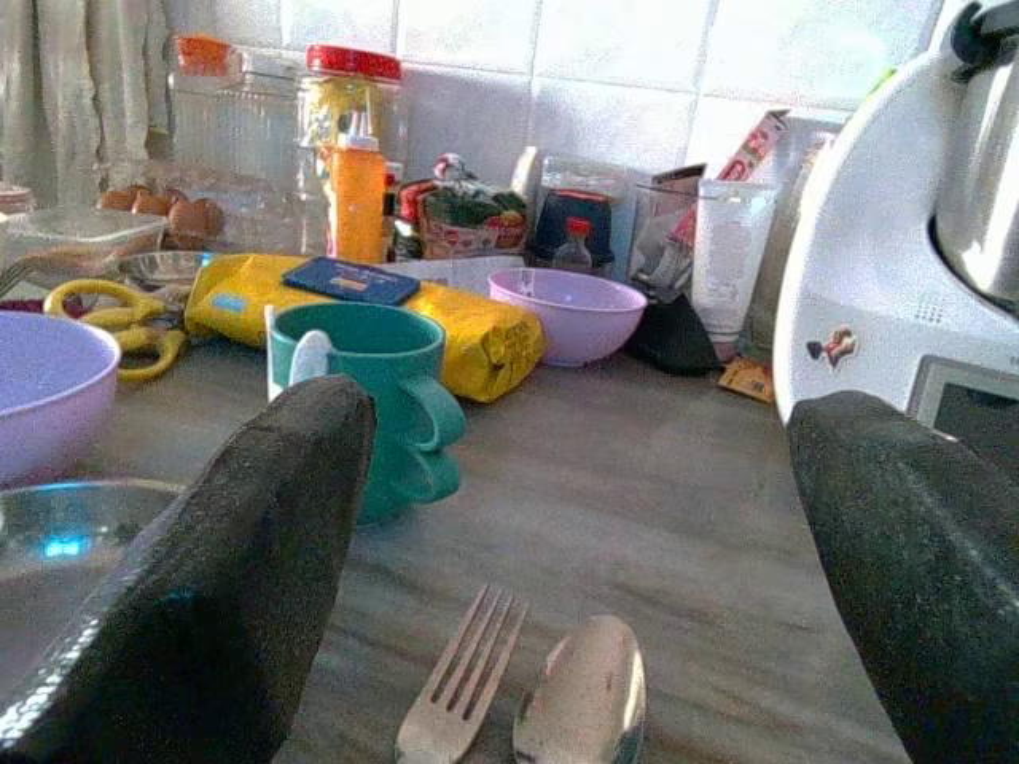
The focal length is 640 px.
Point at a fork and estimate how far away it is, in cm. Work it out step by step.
Pixel: (464, 683)
Endpoints: (435, 668), (492, 701)
Span in pixels = √((492 − 435)² + (701 − 668)²) = 66 px
True span ≈ 2.4 cm
Distance from the camera = focal length × true span ÷ span in pixels = 640 × 2.4 ÷ 66 = 23.3 cm
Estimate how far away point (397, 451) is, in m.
0.29
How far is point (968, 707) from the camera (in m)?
0.06
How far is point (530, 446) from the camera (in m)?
0.42
